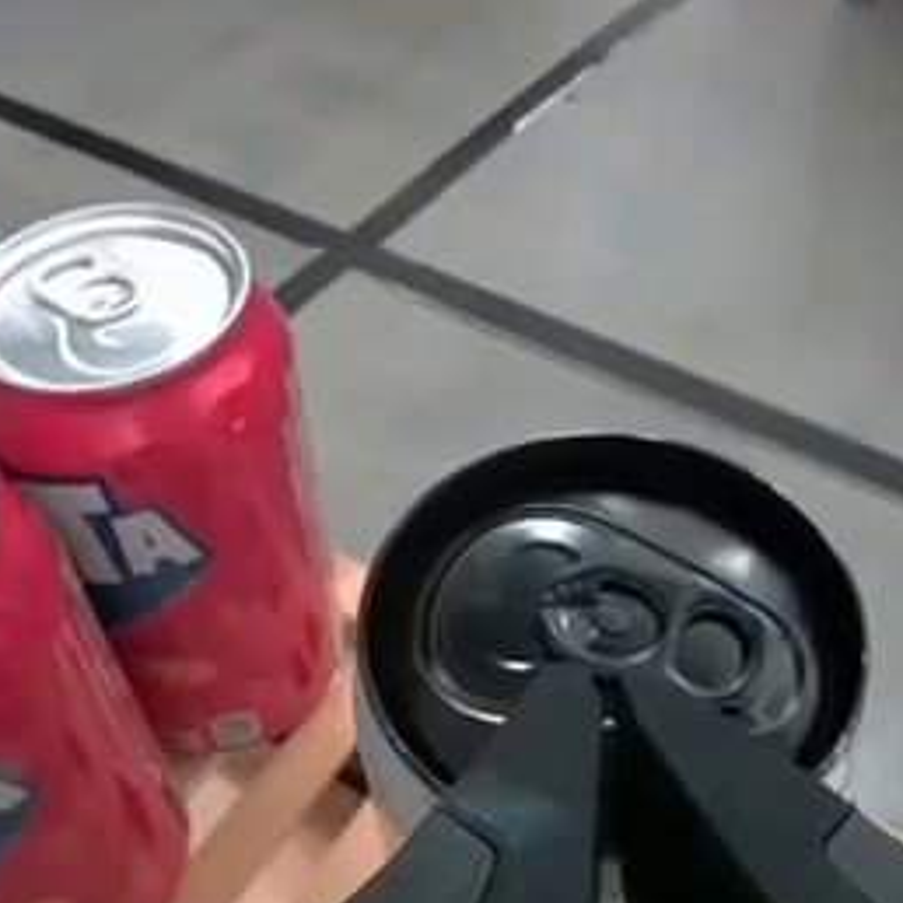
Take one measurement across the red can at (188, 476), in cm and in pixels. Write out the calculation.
Real size ≈ 12.6 cm
Endpoints: (30, 229), (327, 692)
Size in the image = √((327 - 30)² + (692 - 229)²) = 550 px
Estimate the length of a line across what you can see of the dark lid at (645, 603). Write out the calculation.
Real size ≈ 5.6 cm
Endpoints: (363, 617), (856, 594)
Size in the image = √((856 - 363)² + (617 - 594)²) = 494 px
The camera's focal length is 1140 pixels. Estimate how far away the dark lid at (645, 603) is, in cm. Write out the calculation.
Depth = focal length × real size / size in the image = 1140 × 5.6 / 494 = 12.9 cm
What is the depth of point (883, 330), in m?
1.92
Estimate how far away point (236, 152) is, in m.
2.28
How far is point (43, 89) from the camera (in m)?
2.45
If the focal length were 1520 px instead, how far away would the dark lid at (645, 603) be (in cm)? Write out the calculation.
Depth = focal length × real size / size in the image = 1520 × 5.6 / 494 = 17.2 cm
